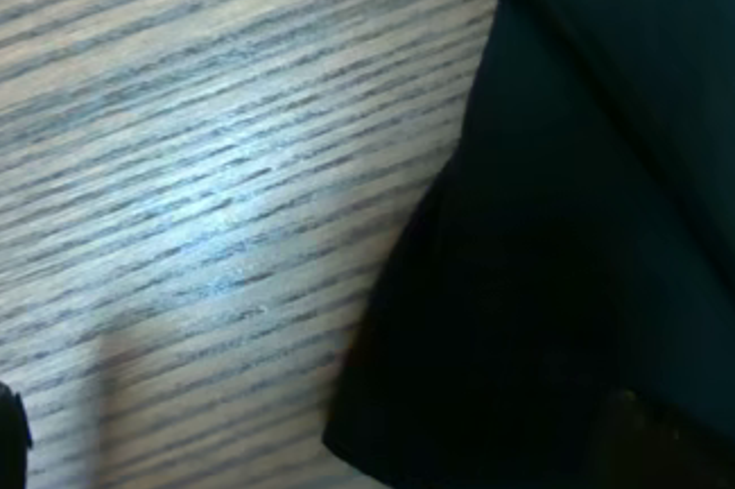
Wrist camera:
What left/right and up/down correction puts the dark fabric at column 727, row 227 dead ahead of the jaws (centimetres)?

Right by 6.7 centimeters, up by 1.2 centimeters.

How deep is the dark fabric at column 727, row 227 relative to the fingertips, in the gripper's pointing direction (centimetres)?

Roughly 3.0 centimeters.

